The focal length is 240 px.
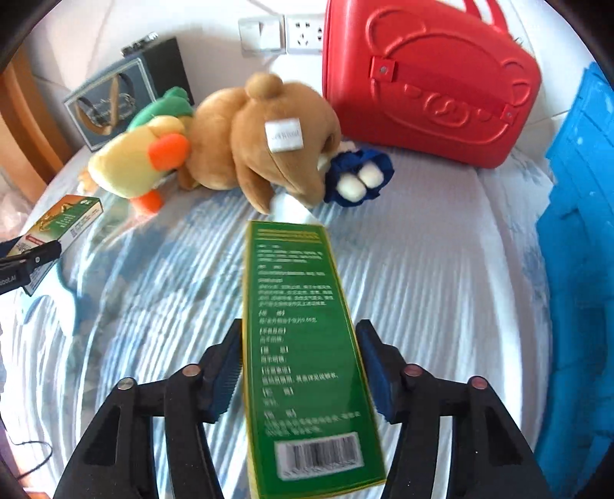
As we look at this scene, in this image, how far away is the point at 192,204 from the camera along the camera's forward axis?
255mm

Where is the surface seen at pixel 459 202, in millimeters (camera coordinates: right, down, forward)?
(204, -76, 250)

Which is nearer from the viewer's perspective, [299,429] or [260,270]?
[299,429]

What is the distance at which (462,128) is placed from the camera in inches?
8.34

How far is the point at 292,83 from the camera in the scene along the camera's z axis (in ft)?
0.488

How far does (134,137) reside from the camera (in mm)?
170

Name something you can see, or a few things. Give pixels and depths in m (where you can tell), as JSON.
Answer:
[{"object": "cloth", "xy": [441, 269], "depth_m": 0.211}, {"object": "bear", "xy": [269, 138]}, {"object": "green box", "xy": [303, 338], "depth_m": 0.101}, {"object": "blue crate", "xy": [576, 250]}, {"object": "blue frill", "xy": [361, 177], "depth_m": 0.190}]

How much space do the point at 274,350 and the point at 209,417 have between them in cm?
4.1

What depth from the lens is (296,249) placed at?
0.136m

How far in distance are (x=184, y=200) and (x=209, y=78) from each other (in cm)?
30.3

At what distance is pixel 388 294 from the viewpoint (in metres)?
0.202

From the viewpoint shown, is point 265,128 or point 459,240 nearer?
point 265,128

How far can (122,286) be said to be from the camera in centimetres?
20.9

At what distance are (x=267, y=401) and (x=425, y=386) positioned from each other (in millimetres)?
59

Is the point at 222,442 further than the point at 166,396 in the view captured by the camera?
Yes

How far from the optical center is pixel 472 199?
0.252 metres

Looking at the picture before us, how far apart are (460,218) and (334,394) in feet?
0.852

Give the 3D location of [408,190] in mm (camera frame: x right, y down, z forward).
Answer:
(129, -86, 258)
